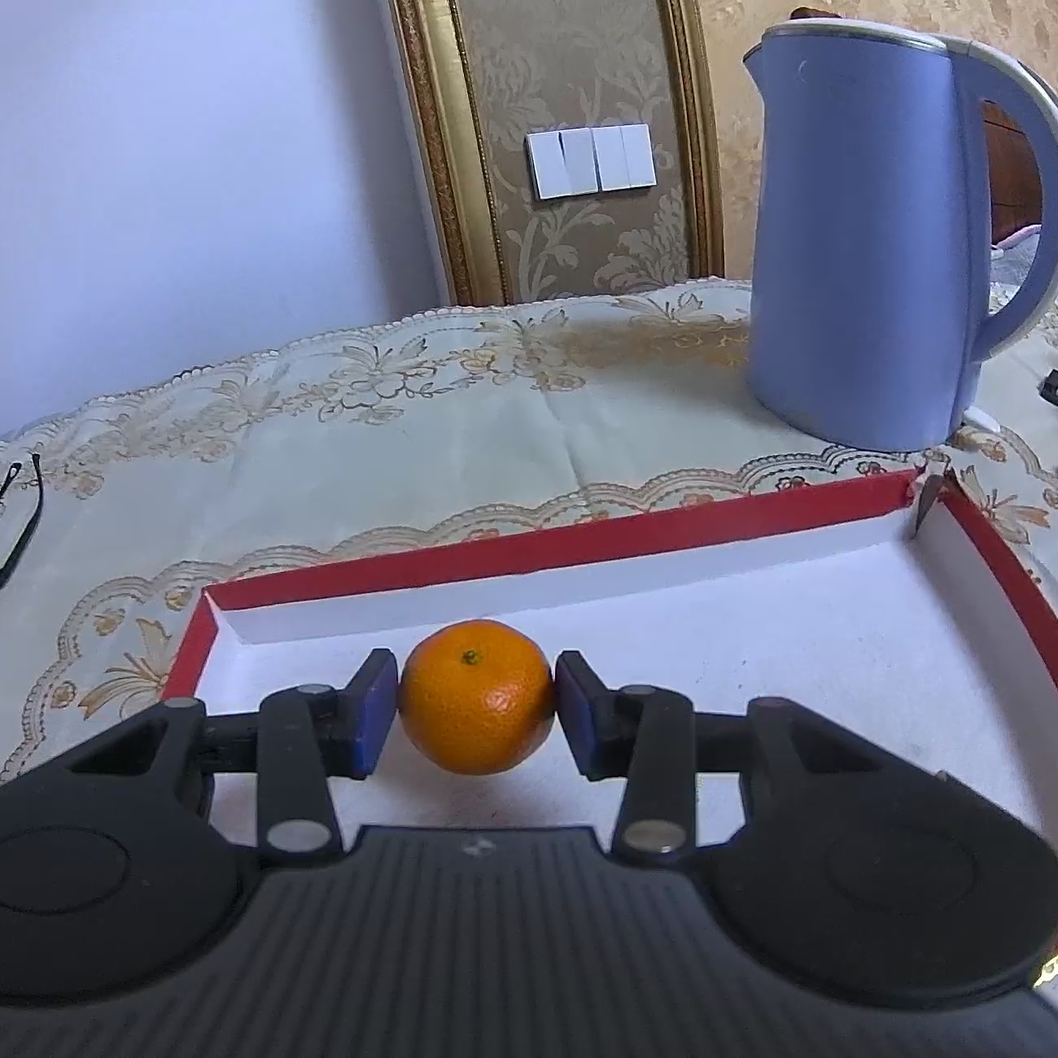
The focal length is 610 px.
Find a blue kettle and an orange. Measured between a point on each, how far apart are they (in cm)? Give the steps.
Blue kettle: at (872, 336), depth ≈ 25.1 cm
Orange: at (474, 699), depth ≈ 13.2 cm
Gap across the image ≈ 24.0 cm
Depth gap = 25.1 − 13.2 = 11.9 cm
Straight-line distance = √(gap across the image² + depth gap²) = √(24.0² + 11.9²) = 26.8 cm
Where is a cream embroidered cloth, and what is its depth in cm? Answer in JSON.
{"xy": [456, 424], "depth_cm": 36.6}
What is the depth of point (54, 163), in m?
0.567
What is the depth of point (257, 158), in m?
0.657
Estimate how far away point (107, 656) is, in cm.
25.3
